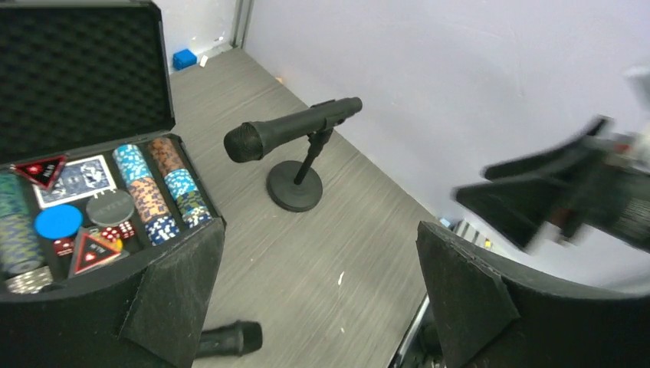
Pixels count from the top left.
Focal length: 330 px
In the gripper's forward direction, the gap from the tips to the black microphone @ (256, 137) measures 21 centimeters.
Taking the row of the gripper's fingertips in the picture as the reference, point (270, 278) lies below it.
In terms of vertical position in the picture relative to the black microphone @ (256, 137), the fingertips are further down.
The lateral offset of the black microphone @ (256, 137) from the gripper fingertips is 8 centimeters left.
